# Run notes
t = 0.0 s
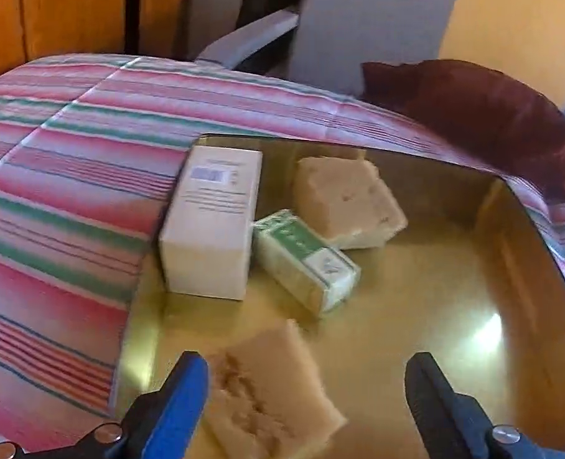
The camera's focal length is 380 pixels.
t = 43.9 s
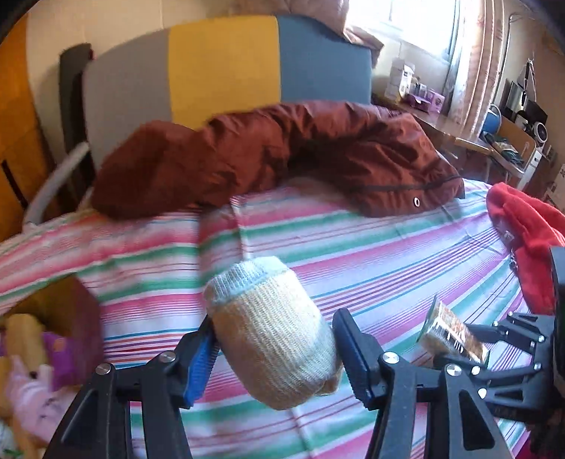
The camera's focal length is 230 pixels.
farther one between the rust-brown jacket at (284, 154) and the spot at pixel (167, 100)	the spot at pixel (167, 100)
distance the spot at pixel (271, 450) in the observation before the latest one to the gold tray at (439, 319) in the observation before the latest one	15.7 cm
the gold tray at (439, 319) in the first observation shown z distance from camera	25.0 cm
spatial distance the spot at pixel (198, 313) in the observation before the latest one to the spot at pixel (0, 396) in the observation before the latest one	14.2 cm
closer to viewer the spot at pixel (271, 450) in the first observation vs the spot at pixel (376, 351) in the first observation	the spot at pixel (271, 450) in the first observation
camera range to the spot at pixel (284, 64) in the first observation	99.0 cm
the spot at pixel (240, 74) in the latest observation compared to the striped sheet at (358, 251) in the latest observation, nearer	the striped sheet at (358, 251) in the latest observation
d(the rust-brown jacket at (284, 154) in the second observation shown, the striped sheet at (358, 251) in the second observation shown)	15.8 cm
